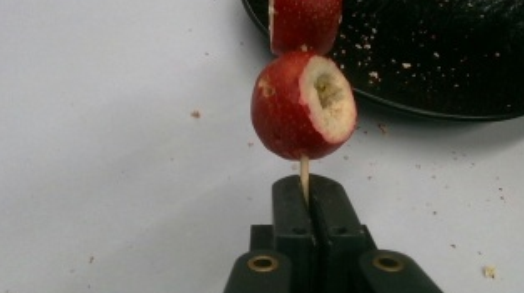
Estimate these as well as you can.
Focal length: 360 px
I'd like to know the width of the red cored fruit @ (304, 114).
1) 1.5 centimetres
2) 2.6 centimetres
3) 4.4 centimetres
2)
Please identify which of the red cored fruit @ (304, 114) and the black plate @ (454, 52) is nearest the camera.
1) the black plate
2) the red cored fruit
2)
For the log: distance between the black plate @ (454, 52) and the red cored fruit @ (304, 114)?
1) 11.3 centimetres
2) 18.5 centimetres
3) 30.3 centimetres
2)
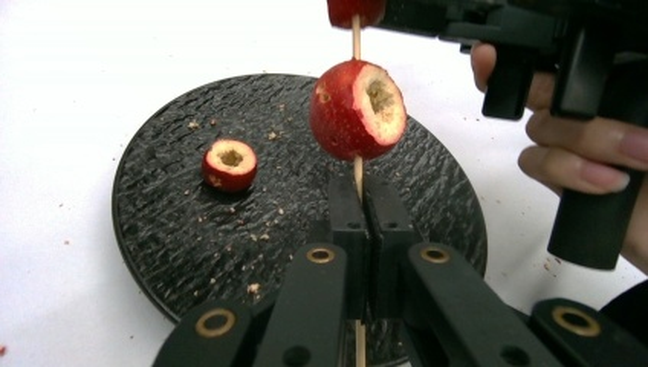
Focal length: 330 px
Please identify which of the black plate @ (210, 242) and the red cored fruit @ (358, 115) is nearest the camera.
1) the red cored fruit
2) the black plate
1)
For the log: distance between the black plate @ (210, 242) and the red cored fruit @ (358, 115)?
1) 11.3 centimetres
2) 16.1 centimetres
1)
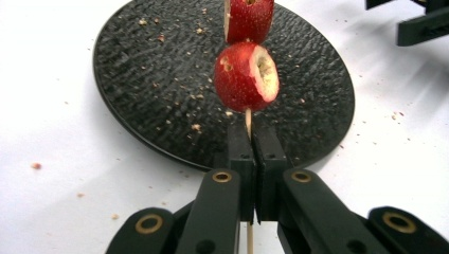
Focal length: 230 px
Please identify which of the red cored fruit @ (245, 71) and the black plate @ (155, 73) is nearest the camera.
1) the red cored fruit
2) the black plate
1)
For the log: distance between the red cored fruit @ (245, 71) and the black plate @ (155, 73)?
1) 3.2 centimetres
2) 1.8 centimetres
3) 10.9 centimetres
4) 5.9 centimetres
3)
